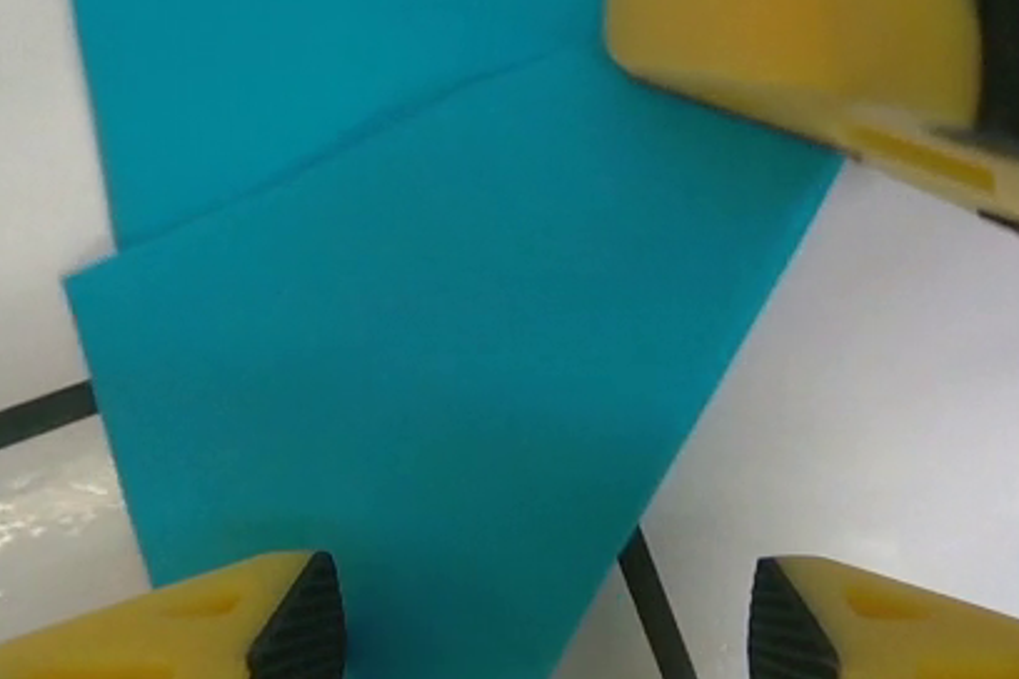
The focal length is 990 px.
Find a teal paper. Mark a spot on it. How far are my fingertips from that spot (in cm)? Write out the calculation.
Where the fingertips would meet: pixel (547, 600), depth: about 9.4 cm
Teal paper: pixel (418, 315), depth: about 11.6 cm
Forward = object depth - fingertip depth = 11.6 - 9.4 = 2.2 cm
Right of the fingertips: about -1.5 cm
Down from the fingertips: about -2.5 cm
Distance = sqrt(forward^2 + right^2 + down^2) = sqrt(2.2^2 + (-1.5)^2 + (-2.5)^2) = 3.7 cm
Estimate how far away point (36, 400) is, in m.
0.108
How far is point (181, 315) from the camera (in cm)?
11.1
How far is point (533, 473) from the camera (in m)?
0.116
